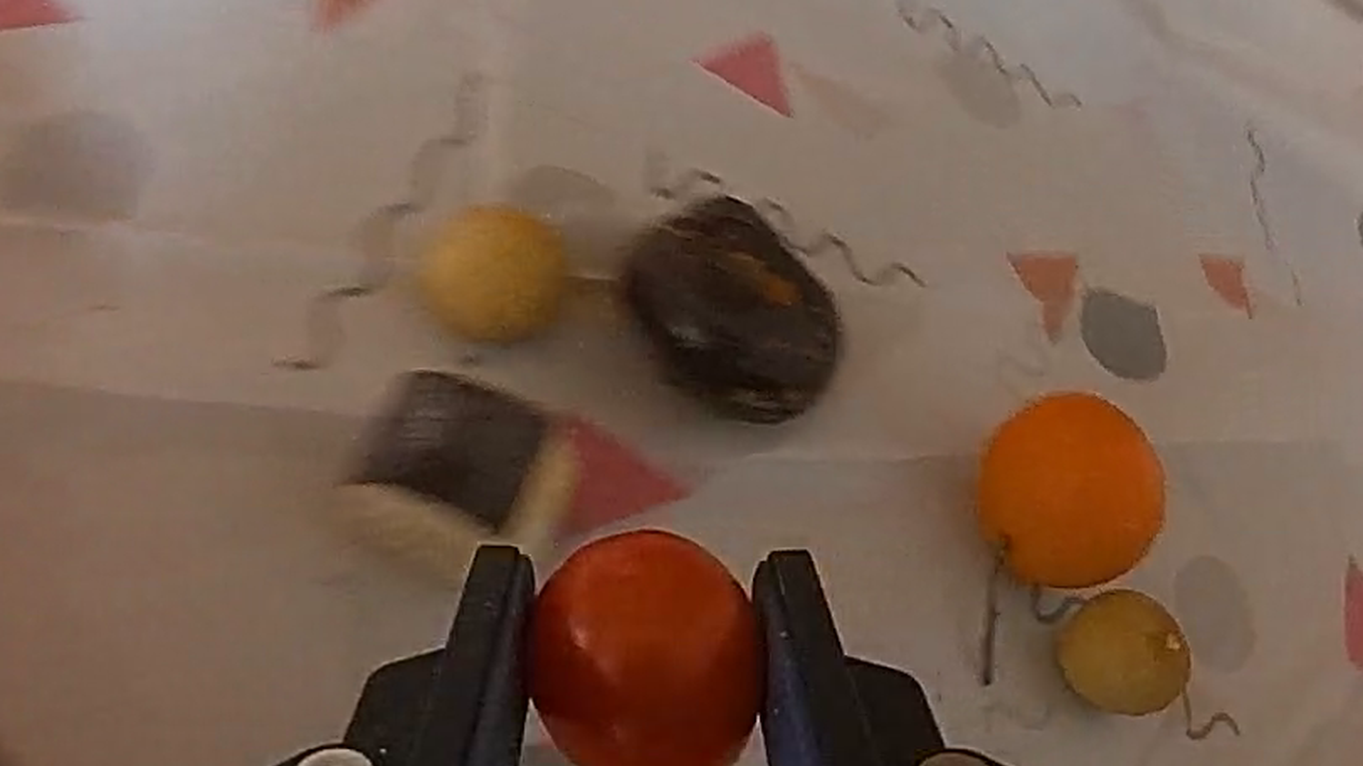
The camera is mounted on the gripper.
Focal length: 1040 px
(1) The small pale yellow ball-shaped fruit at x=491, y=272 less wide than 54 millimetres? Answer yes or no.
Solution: yes
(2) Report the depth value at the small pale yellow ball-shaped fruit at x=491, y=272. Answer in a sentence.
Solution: The camera sees the small pale yellow ball-shaped fruit at x=491, y=272 at a depth of 182 millimetres.
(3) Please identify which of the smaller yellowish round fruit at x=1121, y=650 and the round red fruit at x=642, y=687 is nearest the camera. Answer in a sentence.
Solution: Of the smaller yellowish round fruit at x=1121, y=650 and the round red fruit at x=642, y=687, the lower depth value goes to the round red fruit.
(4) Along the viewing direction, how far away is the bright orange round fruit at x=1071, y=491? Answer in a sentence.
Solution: Seen from the camera, the bright orange round fruit at x=1071, y=491 lies at a depth of 184 millimetres.
